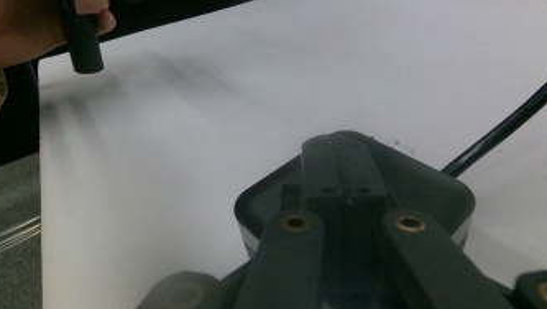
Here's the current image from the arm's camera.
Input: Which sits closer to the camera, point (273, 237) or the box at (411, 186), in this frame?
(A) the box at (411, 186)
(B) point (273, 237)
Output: (B)
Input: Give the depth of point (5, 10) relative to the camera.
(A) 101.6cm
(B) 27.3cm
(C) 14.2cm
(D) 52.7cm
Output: (B)
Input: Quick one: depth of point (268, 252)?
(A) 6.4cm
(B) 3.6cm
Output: (A)
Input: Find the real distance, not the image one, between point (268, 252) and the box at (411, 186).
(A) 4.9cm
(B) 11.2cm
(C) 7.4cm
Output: (A)
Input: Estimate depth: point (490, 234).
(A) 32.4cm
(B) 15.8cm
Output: (B)
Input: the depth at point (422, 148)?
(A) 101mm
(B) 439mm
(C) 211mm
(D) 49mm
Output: (C)
